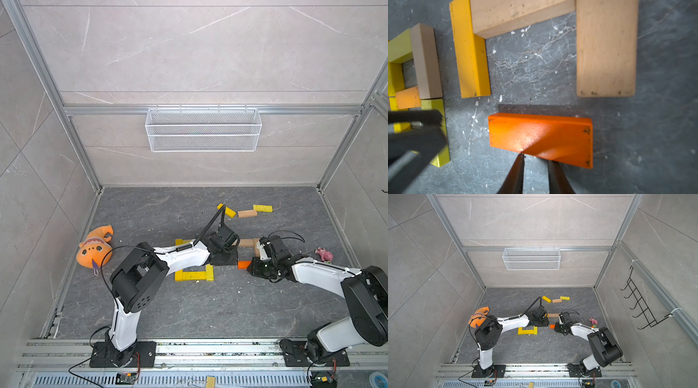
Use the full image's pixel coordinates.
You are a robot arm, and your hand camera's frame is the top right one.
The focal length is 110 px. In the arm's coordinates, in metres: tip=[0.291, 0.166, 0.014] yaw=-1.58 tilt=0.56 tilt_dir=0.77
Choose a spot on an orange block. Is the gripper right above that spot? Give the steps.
Orange block: pixel (540, 139)
Where the gripper would land: (541, 154)
Offset right in the picture ≈ 0.007 m
Offset up in the picture ≈ 0.021 m
Picture right, in the arm's axes = (cos(yaw), sin(yaw)) = (cos(-1.58), sin(-1.58)) = (-0.009, -1.000)
Picture up, in the arm's axes = (-sin(yaw), cos(yaw)) = (1.000, -0.009)
Move = offset right × picture right + offset up × picture up = 0.007 × (-0.009, -1.000) + 0.021 × (1.000, -0.009) = (0.021, -0.007) m
Target = tip + move = (0.291, 0.166) + (0.021, -0.007) = (0.312, 0.159) m
Distance to move = √(0.021² + (-0.007)²) = 0.022 m
Lined up (within 0.02 m)? 0.022 ≥ 0.02, so no
